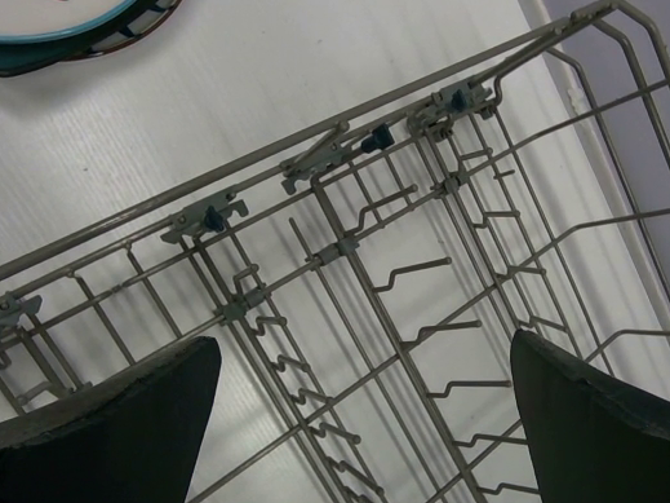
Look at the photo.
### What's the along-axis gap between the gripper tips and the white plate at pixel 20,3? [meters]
roughly 0.217 meters

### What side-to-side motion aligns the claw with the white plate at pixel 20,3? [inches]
7.7 inches left

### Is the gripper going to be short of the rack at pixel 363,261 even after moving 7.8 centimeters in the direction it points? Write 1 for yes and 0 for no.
1

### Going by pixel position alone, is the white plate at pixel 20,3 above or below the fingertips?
above

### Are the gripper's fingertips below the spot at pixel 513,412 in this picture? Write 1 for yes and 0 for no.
0

